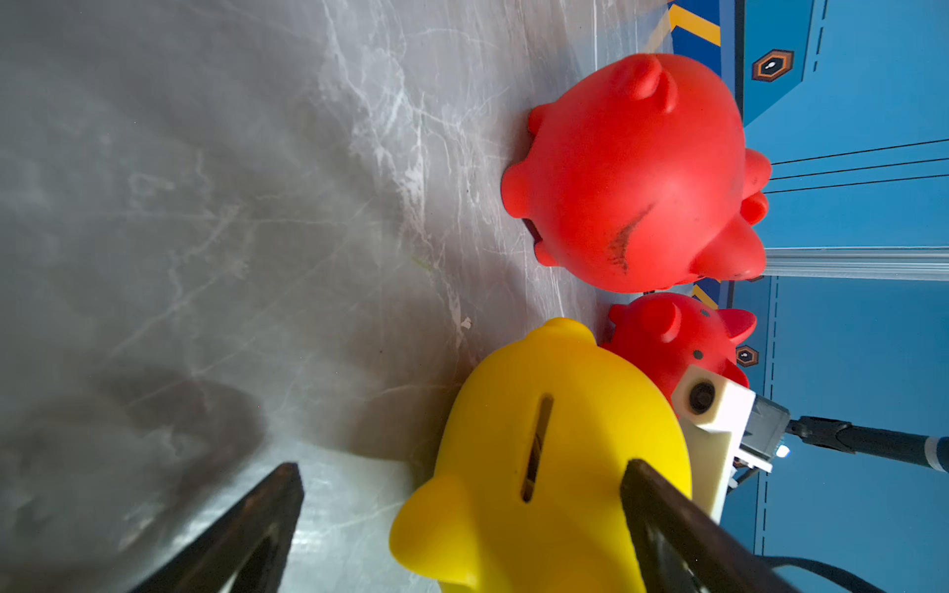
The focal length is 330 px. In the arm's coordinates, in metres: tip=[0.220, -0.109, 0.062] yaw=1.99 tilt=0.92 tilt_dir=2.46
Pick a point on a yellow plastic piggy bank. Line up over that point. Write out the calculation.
Yellow plastic piggy bank: at (515, 522)
Where the gripper would land: (362, 420)
Gap right in the picture ≈ 0.016 m
Gap up in the picture ≈ -0.018 m
Picture right, in the arm's axes = (cos(yaw), sin(yaw)) = (cos(1.99), sin(1.99)) = (-0.407, 0.913)
Picture up, in the arm's axes = (-sin(yaw), cos(yaw)) = (-0.913, -0.407)
Move = gap right × picture right + gap up × picture up = 0.016 × (-0.407, 0.913) + (-0.018) × (-0.913, -0.407) = (0.010, 0.022) m
Goal = tip + move = (0.220, -0.109) + (0.010, 0.022) = (0.230, -0.087) m
Length of the move = √(0.010² + 0.022²) = 0.024 m
Lined up to begin with (within 0.02 m)? 0.024 ≥ 0.02, so no
